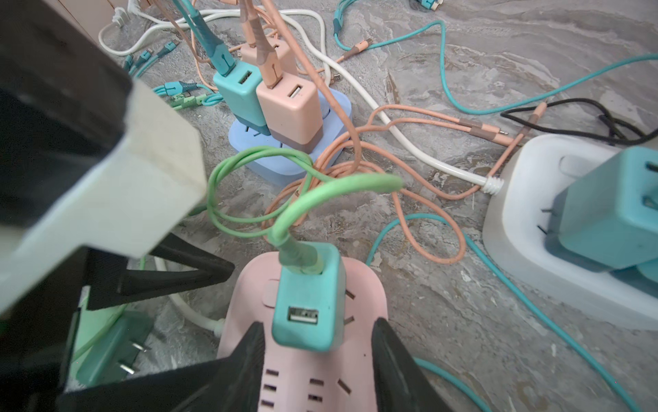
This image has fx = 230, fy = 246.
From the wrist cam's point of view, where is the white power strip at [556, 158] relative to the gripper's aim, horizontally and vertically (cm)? right by 16.4, up by 4.2
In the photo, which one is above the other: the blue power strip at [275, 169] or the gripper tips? the blue power strip at [275, 169]
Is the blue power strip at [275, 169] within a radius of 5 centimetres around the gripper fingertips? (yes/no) no
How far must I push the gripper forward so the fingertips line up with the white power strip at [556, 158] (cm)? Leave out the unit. 8.5
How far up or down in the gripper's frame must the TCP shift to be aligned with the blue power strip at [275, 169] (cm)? up by 2.4
